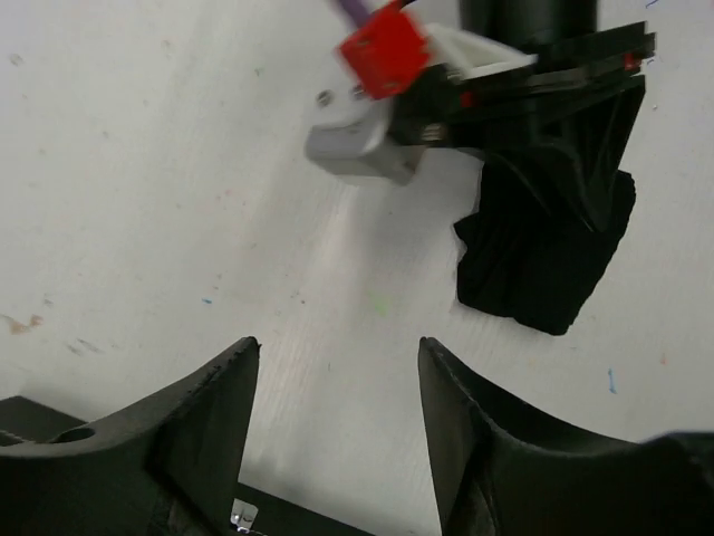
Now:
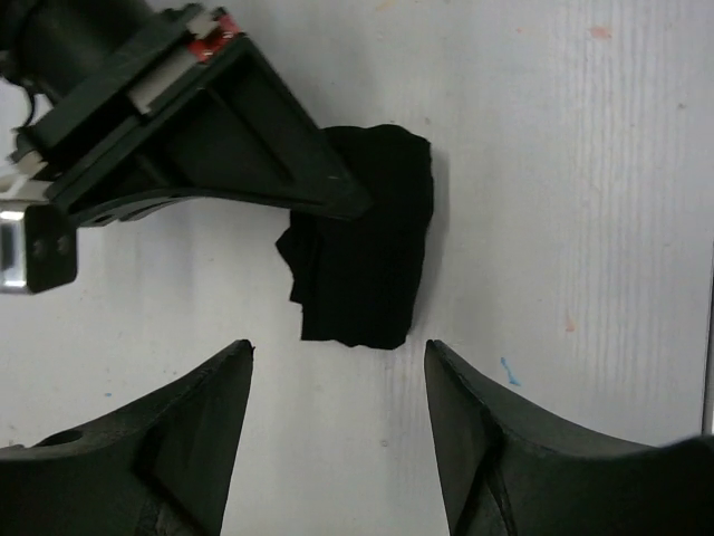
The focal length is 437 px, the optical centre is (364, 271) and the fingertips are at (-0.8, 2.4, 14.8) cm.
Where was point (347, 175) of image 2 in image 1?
[610, 199]
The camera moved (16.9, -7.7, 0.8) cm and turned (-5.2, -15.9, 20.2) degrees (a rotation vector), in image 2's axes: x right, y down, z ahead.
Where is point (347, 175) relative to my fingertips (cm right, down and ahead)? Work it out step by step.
Match in image 1: (610, 199)
Lens distortion: small
With the camera's turn undone = (610, 199) rotated by (5.2, 15.9, -20.2) degrees = (751, 9)
Shift in x = 751 − 347 = 404 px
Pixels from centre = 751 − 364 = 387 px
Depth = (focal length × move right − pixels from centre × move ahead) ÷ shift = (437 × 16.9 − 387 × 0.8) ÷ 404 = (7385.3 − 309.6) ÷ 404 = 7075.7 ÷ 404 = 17.5 cm
Right of the camera = (x − centre x) × depth ÷ focal length = (347 − 364) × 17.5 ÷ 437 = -0.7 cm
Down from the camera = (y − centre y) × depth ÷ focal length = (175 − 271) × 17.5 ÷ 437 = -3.8 cm
Offset = (right, down, depth) − fingertips = (-0.7, -3.8, 17.5) − (-0.8, 2.4, 14.8) = (0.1, -6.2, 2.7) cm
If I closed now, would that point be between the fingertips? no
